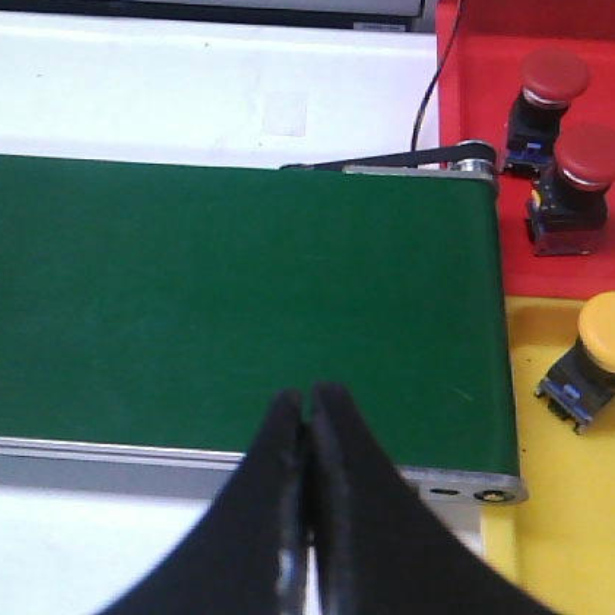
Hit the red button at pixel [555, 73] from its left side, as seen in the image: would it move toward the picture's middle? Answer: no
Compared with panning right, does panning the camera left carry less or more chance of the red button at pixel [555, 73] blocking the middle of the view? Answer: less
